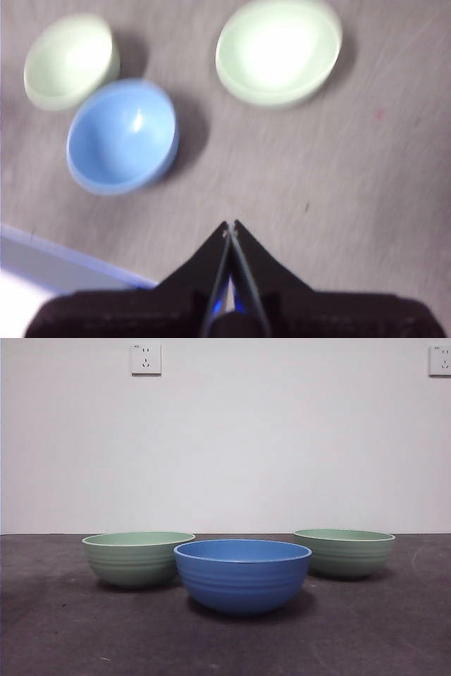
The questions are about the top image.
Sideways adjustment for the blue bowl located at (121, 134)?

Roughly 0.145 m left for the blue bowl located at (121, 134).

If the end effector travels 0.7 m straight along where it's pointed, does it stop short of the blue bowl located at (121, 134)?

No

